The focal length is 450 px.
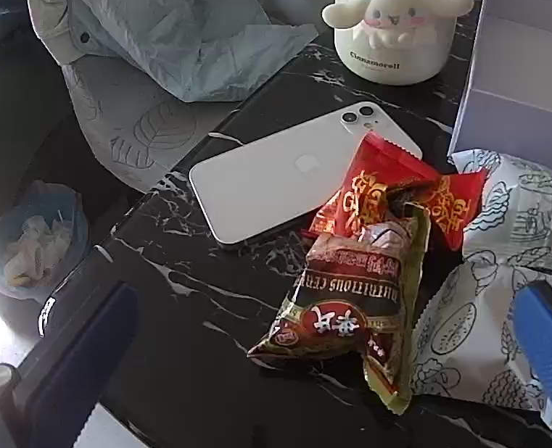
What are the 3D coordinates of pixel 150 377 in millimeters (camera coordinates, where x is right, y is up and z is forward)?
(-68, -84, 225)

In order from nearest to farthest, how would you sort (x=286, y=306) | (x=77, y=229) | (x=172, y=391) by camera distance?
(x=286, y=306) → (x=172, y=391) → (x=77, y=229)

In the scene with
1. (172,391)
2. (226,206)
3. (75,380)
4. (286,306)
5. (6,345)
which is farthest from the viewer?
(6,345)

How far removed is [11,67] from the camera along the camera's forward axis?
76.4cm

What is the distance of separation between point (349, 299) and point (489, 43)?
31.3cm

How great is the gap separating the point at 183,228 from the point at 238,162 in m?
0.06

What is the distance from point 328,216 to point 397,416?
11.8cm

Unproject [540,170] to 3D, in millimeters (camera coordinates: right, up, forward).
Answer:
(145, 25, 213)

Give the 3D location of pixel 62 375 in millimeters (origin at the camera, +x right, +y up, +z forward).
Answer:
(-44, -32, 80)

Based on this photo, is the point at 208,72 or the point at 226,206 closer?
the point at 226,206

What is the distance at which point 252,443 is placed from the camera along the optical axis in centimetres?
20.0

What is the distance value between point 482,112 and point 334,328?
165 millimetres

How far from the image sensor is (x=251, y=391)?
216mm

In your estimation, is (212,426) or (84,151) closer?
(212,426)

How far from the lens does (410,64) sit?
300 millimetres

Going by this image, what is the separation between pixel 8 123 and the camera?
32.59 inches

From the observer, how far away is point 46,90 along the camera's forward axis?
869 mm

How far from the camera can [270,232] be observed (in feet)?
0.86

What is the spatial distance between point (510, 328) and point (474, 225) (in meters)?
0.05

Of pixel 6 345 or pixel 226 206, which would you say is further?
pixel 6 345

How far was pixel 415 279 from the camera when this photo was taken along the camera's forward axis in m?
0.20

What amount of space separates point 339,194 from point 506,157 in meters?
0.10

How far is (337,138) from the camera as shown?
0.977 ft
